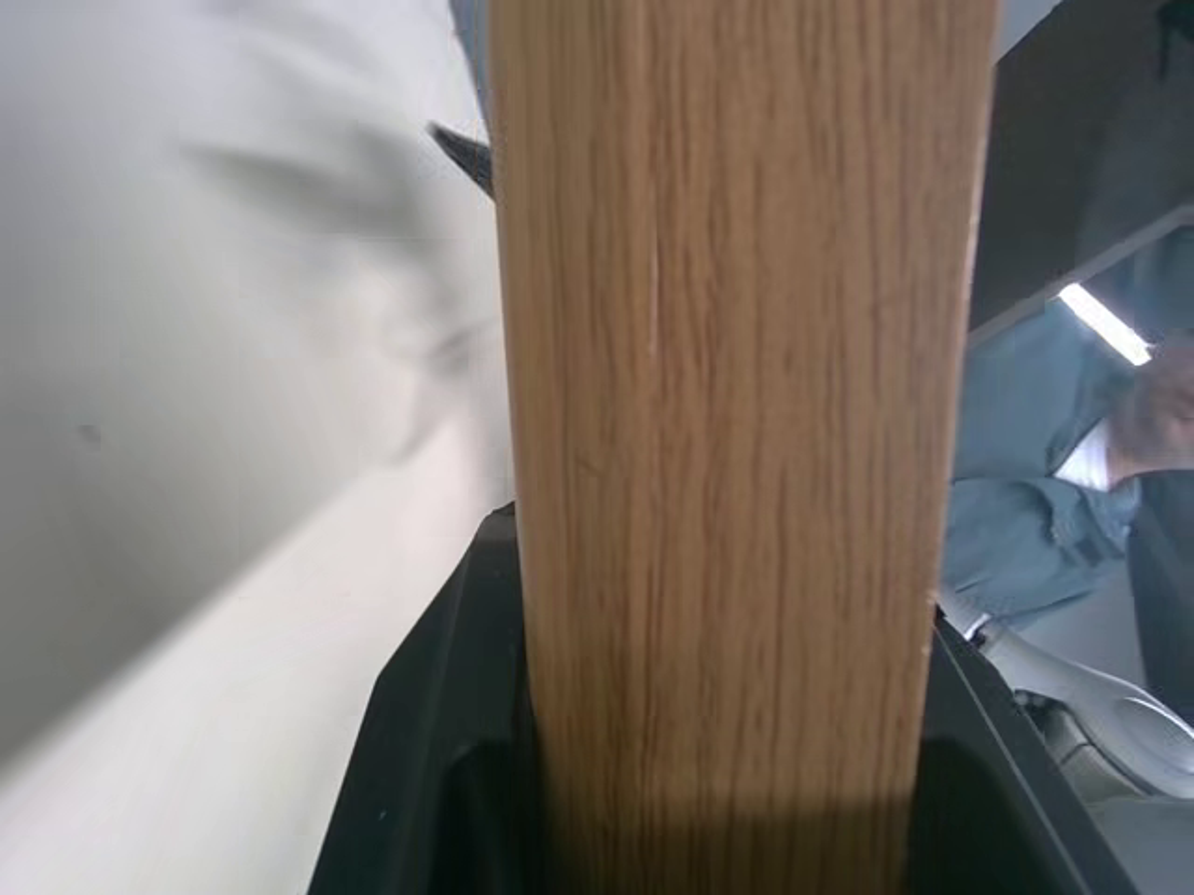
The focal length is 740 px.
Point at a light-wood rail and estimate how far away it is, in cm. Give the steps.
Location: (726, 448)
Opposite edges: (517, 447), (952, 447)
Apparent size = 952 − 517 = 435 px
True size ≈ 3.1 cm
Depth = focal length × true size / apparent size = 740 × 3.1 / 435 = 5.3 cm
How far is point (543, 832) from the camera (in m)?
0.061
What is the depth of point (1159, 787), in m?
0.312
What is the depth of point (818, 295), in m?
0.049
